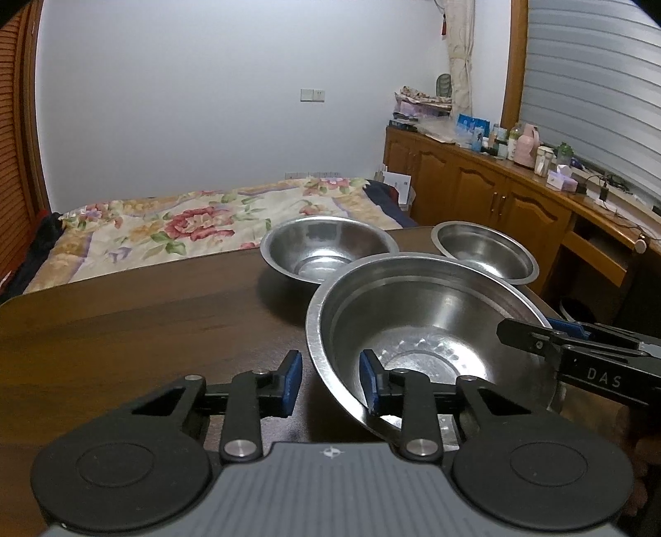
1. Which one is closer up, pixel (445, 404) or pixel (438, 235)?
Pixel (445, 404).
2. How far is pixel (409, 130) from me, looking through this camera?
1.86 m.
3. Depth estimate for pixel (177, 164), please.
1.69 m.
4. When you look at this picture and think about how far things are from the camera, which would you say is nearer, pixel (483, 314) or pixel (389, 69)?
Pixel (483, 314).
5. How far from the camera would you say pixel (379, 81) is?
1.81 m.
6. Not the pixel distance, the real one: how far is pixel (438, 235) from pixel (177, 164)?
1.91 m.
